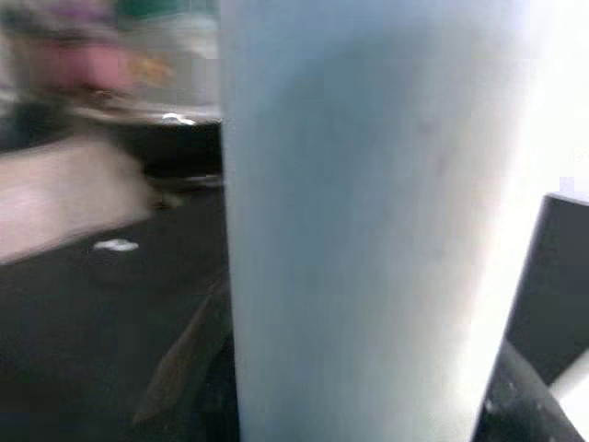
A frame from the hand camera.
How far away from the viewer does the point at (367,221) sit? around 55 mm
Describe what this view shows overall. A smooth, pale grey-blue object fills the middle of the view, very close to the camera and out of focus. Behind it is a dark surface with a light beige or pinkish shape at the left, and blurry coloured items at the upper left. The right side is very bright, with white areas above a dark patch.
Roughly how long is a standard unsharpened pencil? About 19 cm
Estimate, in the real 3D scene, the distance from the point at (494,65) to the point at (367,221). around 26 mm
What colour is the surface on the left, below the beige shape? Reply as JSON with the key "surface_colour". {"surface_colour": "black"}
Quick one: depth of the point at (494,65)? around 49 mm
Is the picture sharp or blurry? Blurry
